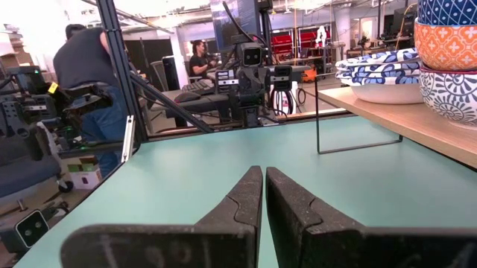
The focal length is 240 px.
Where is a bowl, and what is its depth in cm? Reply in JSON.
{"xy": [446, 43], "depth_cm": 21.1}
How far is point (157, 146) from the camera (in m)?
0.76
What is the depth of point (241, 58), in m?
0.60
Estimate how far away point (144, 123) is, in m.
0.79
